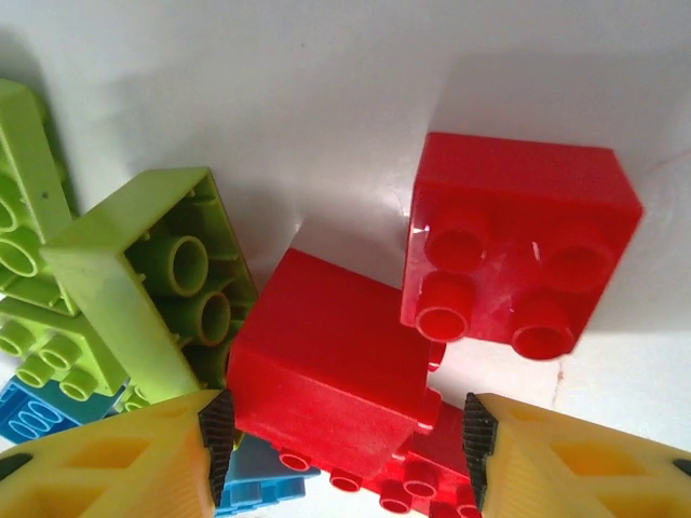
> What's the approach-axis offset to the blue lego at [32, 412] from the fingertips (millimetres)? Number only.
44
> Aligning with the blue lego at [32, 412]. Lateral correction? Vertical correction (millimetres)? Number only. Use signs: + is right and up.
-118, -49
